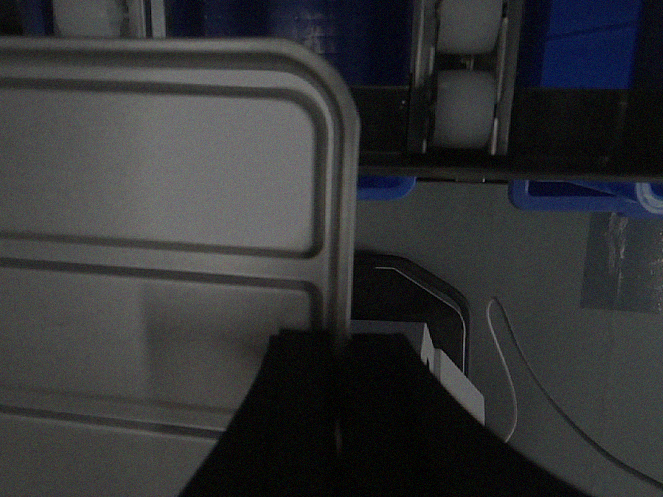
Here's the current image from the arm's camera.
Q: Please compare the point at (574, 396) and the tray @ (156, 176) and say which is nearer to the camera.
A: It looks like the tray @ (156, 176) is nearer.
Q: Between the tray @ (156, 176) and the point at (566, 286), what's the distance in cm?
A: About 98.5 centimeters apart.
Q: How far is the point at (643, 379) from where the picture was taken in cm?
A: I'd estimate 99.6 centimeters.
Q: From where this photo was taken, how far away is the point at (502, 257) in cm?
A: About 97.3 centimeters from the camera.
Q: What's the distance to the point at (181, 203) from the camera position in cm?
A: That's 14.2 centimeters.
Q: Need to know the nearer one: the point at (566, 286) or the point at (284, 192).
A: That would be the point at (284, 192).
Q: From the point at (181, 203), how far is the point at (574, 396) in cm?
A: About 107.4 centimeters.
